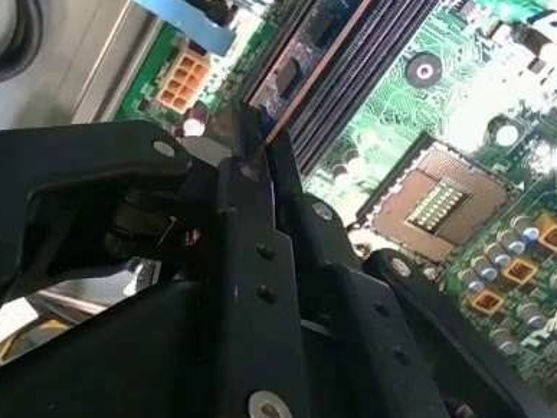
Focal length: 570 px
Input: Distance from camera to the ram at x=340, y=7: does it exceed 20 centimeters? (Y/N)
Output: N
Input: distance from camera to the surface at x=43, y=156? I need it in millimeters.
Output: ~88 millimeters
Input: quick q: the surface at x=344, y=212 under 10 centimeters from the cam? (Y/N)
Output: N
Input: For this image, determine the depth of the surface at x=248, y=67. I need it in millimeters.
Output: ~178 millimeters
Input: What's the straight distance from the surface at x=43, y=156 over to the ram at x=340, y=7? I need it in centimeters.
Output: ~11.1 centimeters
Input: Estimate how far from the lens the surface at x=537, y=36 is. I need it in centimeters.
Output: ~18.0 centimeters
